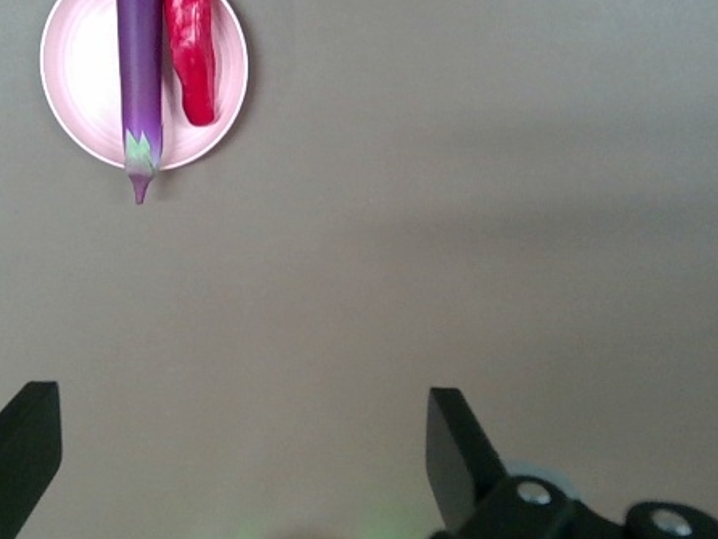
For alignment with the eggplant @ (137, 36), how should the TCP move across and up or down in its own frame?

Left by 118 millimetres, up by 162 millimetres.

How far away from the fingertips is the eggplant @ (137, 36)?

444 millimetres.

